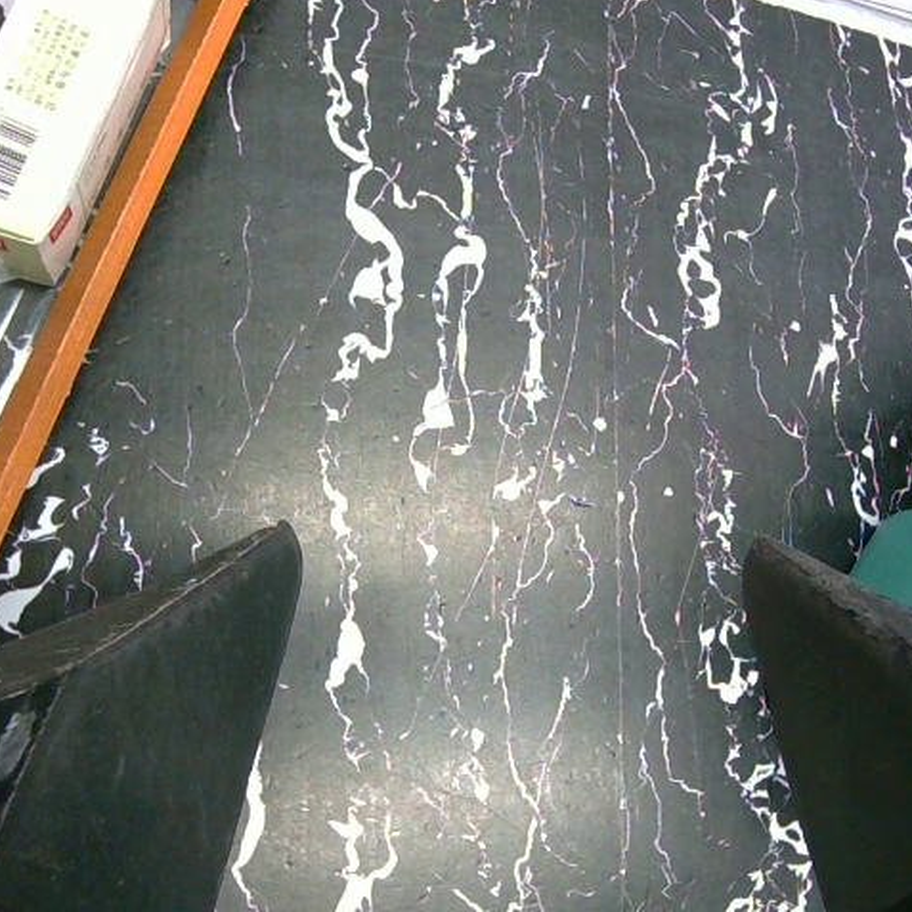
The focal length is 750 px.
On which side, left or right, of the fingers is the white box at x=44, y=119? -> left
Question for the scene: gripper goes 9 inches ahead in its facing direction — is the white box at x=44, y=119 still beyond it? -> nope
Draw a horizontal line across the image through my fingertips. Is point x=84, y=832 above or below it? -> below
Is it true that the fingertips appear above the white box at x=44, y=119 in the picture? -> nope
